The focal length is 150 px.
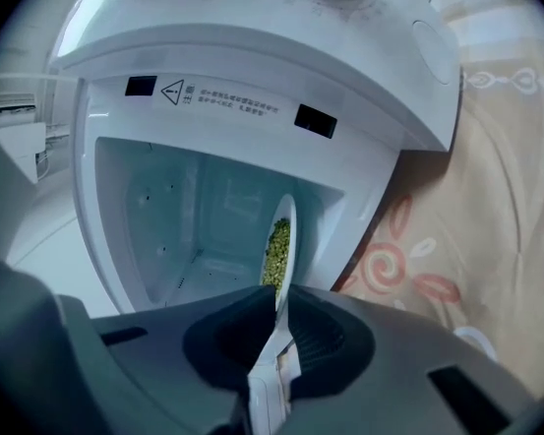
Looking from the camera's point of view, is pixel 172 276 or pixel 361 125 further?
pixel 172 276

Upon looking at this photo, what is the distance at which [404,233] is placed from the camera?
77 millimetres

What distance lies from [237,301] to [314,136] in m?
0.097

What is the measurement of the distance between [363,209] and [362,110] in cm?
6.0

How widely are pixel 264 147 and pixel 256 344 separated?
0.119 metres

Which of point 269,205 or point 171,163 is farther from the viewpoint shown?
point 269,205

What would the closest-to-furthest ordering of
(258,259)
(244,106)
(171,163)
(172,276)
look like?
(244,106) → (171,163) → (172,276) → (258,259)

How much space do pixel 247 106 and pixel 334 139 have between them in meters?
0.048

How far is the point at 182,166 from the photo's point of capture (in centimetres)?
25.0

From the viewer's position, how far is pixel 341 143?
70mm

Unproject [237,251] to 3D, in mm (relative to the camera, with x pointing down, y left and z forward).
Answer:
(90, 92, 386)

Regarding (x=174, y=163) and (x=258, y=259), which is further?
(x=258, y=259)

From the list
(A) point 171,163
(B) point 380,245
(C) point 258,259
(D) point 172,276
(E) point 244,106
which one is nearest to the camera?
(E) point 244,106

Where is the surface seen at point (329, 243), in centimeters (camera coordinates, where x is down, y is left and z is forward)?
(1.8, -4.0, 9.8)

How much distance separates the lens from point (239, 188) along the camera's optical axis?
1.083 feet

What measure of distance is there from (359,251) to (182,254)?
0.348m

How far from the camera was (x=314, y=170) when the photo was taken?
0.077 m

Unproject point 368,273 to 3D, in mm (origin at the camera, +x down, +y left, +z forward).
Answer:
(45, -77, 102)

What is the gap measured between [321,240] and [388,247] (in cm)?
5.1

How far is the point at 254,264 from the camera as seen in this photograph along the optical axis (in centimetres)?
38.0

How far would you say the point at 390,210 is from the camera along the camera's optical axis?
0.092m

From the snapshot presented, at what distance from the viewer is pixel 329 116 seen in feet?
0.209

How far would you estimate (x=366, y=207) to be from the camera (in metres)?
0.087
